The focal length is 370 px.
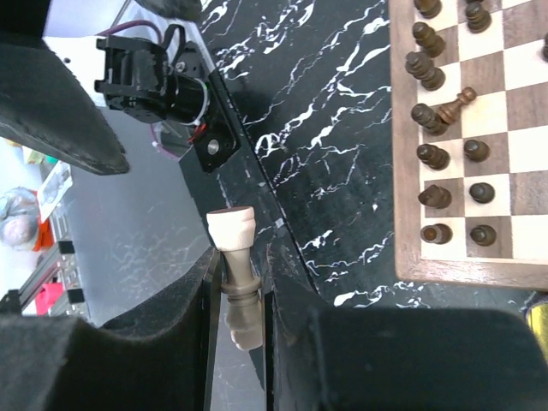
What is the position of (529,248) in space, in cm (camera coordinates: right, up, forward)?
(17.7, -3.0, 26.2)

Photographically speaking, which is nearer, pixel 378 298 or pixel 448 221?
pixel 448 221

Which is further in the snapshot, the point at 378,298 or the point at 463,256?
the point at 378,298

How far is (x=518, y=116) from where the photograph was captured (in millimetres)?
270

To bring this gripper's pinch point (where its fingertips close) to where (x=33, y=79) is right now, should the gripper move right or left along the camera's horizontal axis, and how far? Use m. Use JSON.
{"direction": "left", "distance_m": 0.069}

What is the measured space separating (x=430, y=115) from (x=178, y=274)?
399 mm

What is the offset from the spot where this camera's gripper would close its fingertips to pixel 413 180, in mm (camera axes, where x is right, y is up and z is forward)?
(129, 40, 165)

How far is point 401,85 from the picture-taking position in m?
0.33

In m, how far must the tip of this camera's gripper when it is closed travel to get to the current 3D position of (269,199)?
0.29

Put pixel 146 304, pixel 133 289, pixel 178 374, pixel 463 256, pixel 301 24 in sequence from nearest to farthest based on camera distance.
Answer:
pixel 178 374 → pixel 146 304 → pixel 463 256 → pixel 301 24 → pixel 133 289

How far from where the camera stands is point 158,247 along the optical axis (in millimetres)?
568

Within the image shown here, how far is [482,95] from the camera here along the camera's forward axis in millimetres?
285

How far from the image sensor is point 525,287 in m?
0.26

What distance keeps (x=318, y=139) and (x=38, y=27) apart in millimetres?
296

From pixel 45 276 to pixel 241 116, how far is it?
2.059 ft

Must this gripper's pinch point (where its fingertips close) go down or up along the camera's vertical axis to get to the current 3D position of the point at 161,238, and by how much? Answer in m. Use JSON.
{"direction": "down", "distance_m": 0.032}

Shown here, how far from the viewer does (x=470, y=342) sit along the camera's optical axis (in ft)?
0.11

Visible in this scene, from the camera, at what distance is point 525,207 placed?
26.4 centimetres

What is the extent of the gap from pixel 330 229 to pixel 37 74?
0.30 m

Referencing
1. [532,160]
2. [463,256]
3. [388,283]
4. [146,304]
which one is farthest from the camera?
[388,283]

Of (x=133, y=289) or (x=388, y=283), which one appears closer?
(x=388, y=283)

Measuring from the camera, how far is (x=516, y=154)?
0.885ft

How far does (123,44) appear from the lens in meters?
0.40

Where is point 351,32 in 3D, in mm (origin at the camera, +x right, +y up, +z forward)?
(79, 178, 384)

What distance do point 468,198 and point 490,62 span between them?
10.3 centimetres

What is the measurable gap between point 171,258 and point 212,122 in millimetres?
208

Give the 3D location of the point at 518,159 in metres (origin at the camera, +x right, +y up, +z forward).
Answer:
(0.174, 0.032, 0.268)
